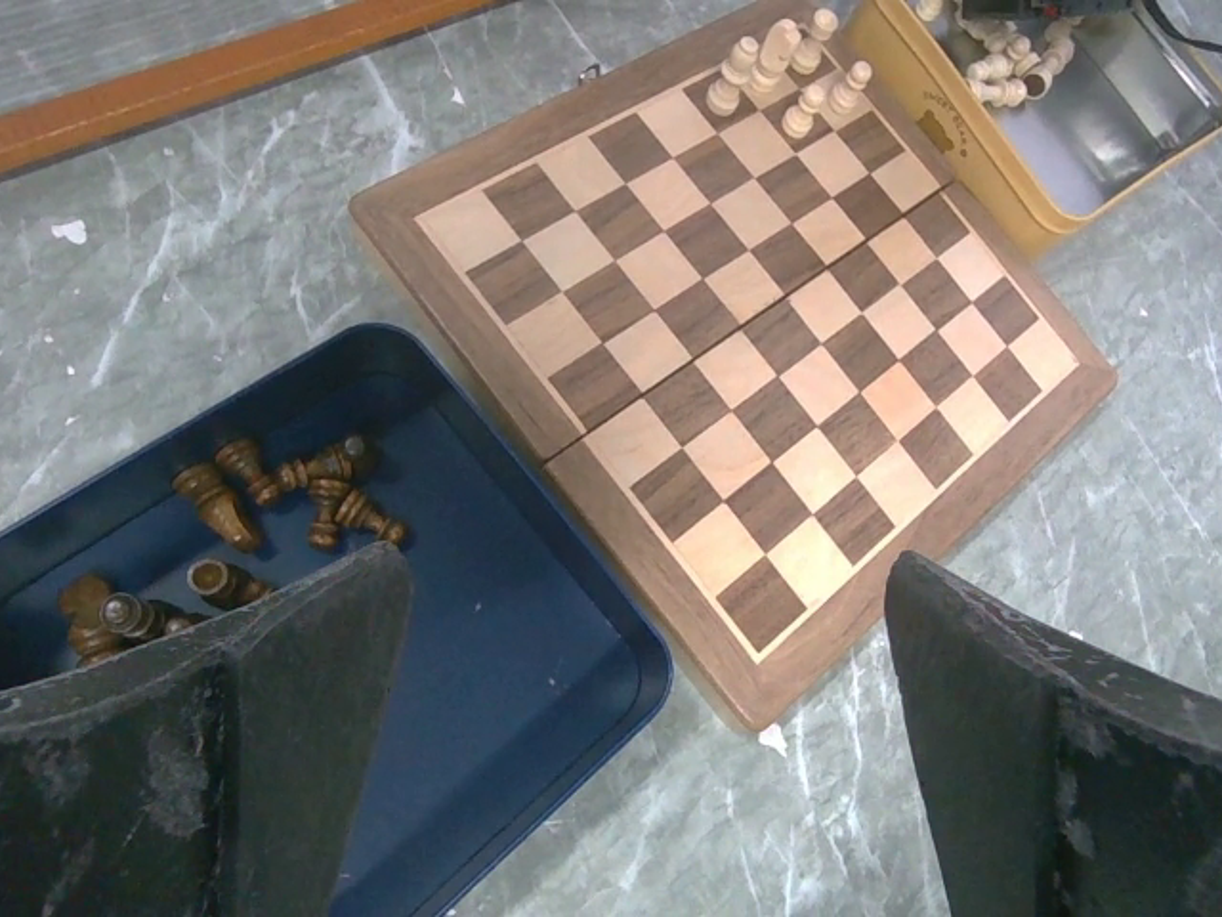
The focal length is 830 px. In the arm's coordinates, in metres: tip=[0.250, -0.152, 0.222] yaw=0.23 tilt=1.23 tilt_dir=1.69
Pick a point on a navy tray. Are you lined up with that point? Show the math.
Navy tray: pixel (535, 673)
Where the gripper would land if lowered straight down: (516, 660)
Error right in the image: about 0.008 m
Error up in the image: about -0.004 m
Image right, in the arm's axes = (cos(yaw), sin(yaw)) = (cos(0.23), sin(0.23)) = (0.974, 0.228)
Image up, in the arm's axes = (-sin(yaw), cos(yaw)) = (-0.228, 0.974)
Move = error right * image right + error up * image up = 0.008 * (0.974, 0.228) + (-0.004) * (-0.228, 0.974) = (0.009, -0.002) m
Goal = tip + move = (0.250, -0.152) + (0.009, -0.002) = (0.259, -0.154) m
Distance to move = sqrt(0.009^2 + (-0.002)^2) = 0.009 m
Lined up (within 0.02 m)? 0.009 < 0.02, so yes
